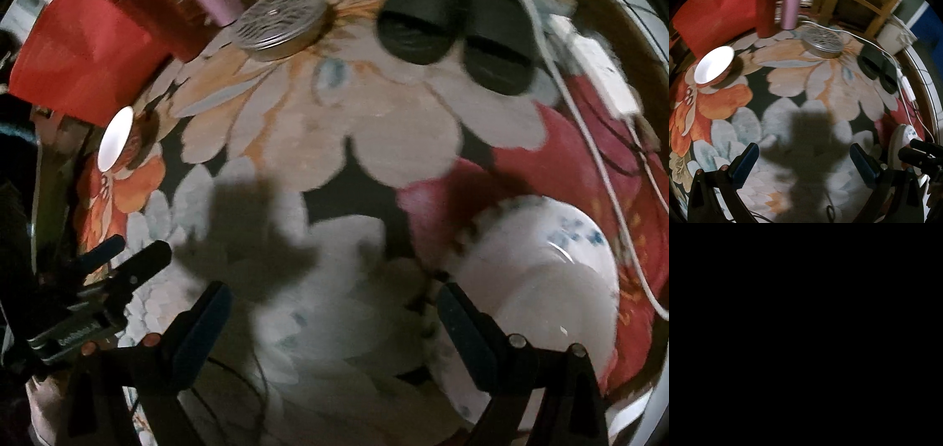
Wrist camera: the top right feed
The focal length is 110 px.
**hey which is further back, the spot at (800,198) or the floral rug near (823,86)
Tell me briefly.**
I think the floral rug near (823,86).

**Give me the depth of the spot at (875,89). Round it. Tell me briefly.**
0.30 m, roughly.

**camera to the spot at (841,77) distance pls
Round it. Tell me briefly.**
Roughly 0.28 m from the viewpoint.

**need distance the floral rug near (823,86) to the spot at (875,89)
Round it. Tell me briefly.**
The distance is about 0.19 m.

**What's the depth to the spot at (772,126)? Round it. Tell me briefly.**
About 0.20 m.

